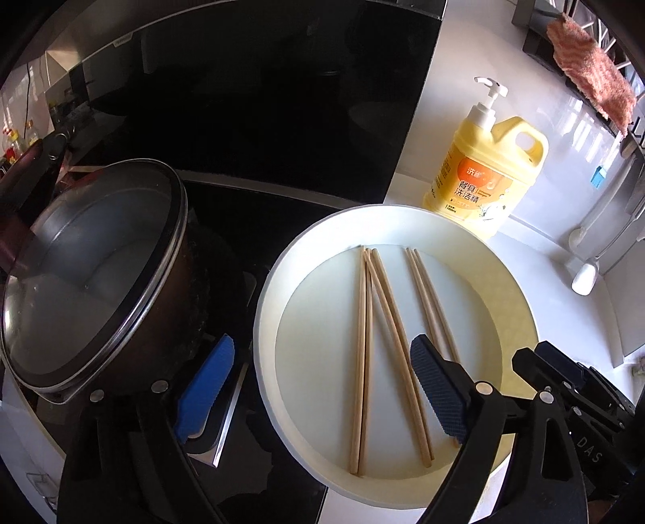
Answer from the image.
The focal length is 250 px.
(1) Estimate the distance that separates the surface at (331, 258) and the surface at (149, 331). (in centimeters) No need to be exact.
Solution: Around 20 cm
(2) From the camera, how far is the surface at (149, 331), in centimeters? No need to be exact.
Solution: Around 10 cm
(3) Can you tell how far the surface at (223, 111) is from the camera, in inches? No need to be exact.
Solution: Around 11 in
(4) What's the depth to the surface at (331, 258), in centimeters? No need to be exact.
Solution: Around 27 cm
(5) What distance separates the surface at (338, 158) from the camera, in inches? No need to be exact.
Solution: Around 12 in
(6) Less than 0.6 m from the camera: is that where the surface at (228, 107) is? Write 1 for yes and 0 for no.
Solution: 1
